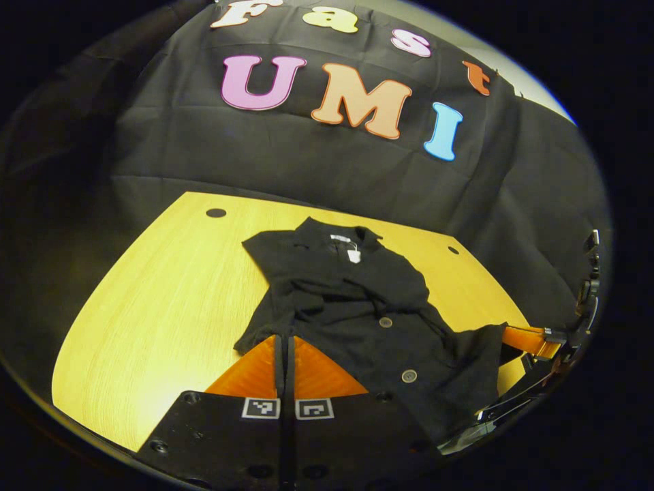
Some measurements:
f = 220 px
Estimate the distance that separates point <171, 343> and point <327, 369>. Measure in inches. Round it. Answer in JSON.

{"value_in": 8}

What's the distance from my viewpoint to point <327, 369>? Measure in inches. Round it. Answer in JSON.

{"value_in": 4}

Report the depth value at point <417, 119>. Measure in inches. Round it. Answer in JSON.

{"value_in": 25}

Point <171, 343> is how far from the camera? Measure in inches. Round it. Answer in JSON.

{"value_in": 7}

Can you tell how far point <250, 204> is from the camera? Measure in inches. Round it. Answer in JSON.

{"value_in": 22}

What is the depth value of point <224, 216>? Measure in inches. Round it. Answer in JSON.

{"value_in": 18}

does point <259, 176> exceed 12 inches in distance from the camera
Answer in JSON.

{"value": true}

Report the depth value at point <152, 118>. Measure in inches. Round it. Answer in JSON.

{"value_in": 18}

